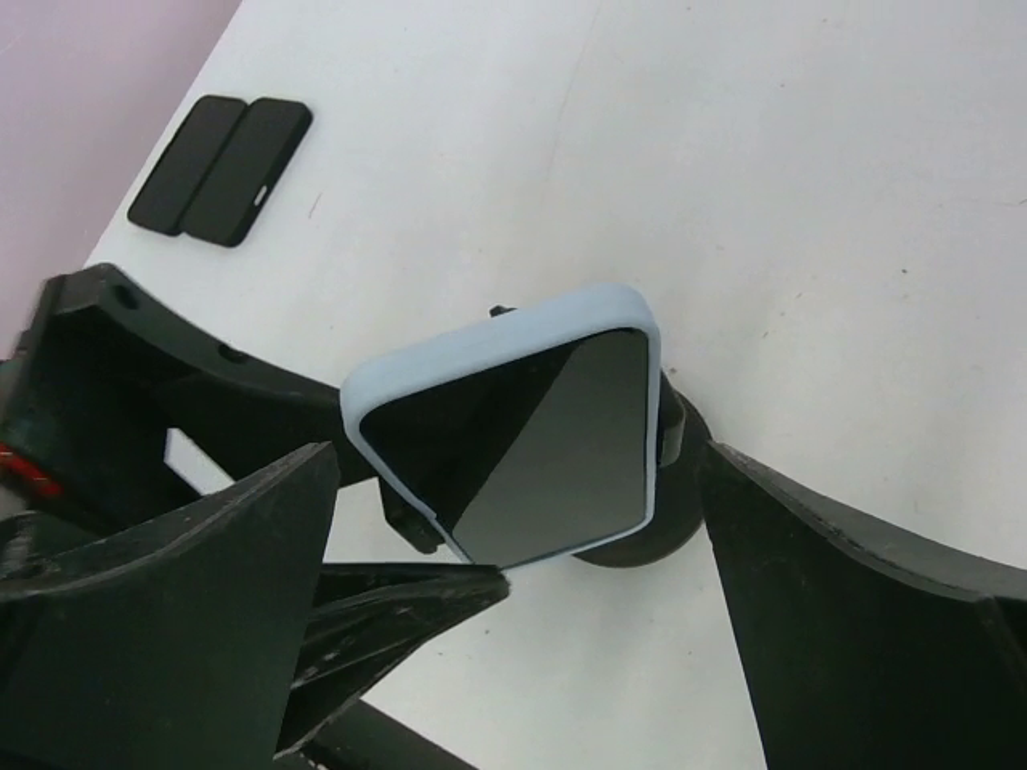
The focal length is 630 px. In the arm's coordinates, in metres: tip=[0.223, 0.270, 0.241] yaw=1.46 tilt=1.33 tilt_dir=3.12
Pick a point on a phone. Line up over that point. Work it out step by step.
Phone: at (507, 425)
Spot straight below the gripper: (666, 577)
Offset right in the picture: about -0.010 m
Offset up in the picture: about 0.017 m
Picture right, in the arm's axes = (cos(yaw), sin(yaw)) = (cos(1.46), sin(1.46)) = (0.111, 0.994)
Picture up, in the arm's axes = (-sin(yaw), cos(yaw)) = (-0.994, 0.111)
Move = offset right * picture right + offset up * picture up = -0.010 * (0.111, 0.994) + 0.017 * (-0.994, 0.111) = (-0.018, -0.008) m
New position = tip + move = (0.223, 0.270) + (-0.018, -0.008) = (0.205, 0.262) m
Length of the move = sqrt((-0.018)^2 + (-0.008)^2) = 0.01970 m
Lined up already (within 0.02 m)? 0.01970 < 0.02, so yes
